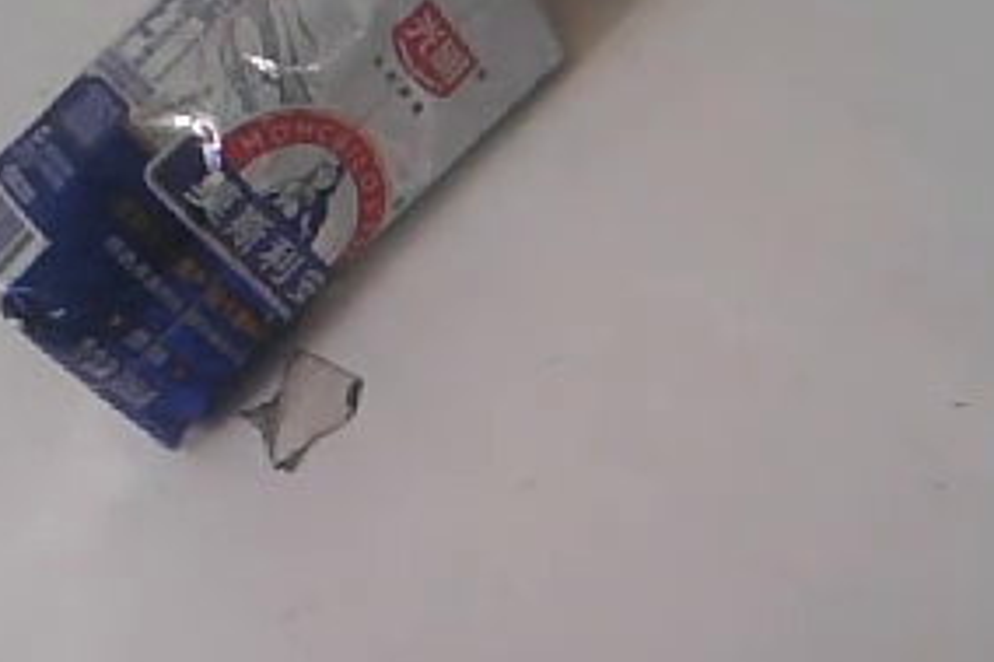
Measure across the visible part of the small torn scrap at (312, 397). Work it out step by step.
True size ≈ 1.9 cm
Edge pixels: (266, 450), (338, 369)
Size in pixels = sqrt((338 - 266)^2 + (450 - 369)^2) = 108 px
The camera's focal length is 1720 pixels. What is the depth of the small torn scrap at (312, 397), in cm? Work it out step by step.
Distance from the camera = focal length * true size / size in pixels = 1720 * 1.9 / 108 = 30.3 cm
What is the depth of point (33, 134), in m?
0.29
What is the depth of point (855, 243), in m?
0.26
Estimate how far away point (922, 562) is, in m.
0.23
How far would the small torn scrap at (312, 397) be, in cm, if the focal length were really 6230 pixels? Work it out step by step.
Distance from the camera = focal length * true size / size in pixels = 6230 * 1.9 / 108 = 109.6 cm
